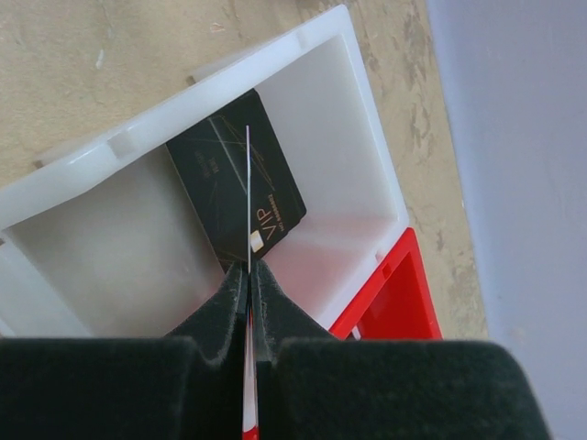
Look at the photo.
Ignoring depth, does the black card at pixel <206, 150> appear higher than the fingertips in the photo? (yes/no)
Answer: yes
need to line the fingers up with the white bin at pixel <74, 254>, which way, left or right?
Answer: left
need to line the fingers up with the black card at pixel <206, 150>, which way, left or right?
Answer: left
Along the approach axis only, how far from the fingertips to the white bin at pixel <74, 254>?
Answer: 0.8 inches
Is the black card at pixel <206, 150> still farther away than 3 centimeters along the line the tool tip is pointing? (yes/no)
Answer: yes
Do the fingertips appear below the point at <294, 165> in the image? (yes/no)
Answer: yes
